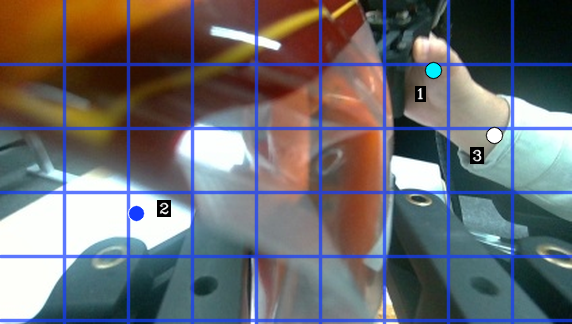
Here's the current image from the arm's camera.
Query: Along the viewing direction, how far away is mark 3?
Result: 0.329m
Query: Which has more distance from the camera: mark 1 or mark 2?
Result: mark 2
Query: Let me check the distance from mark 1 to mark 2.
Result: 0.399m
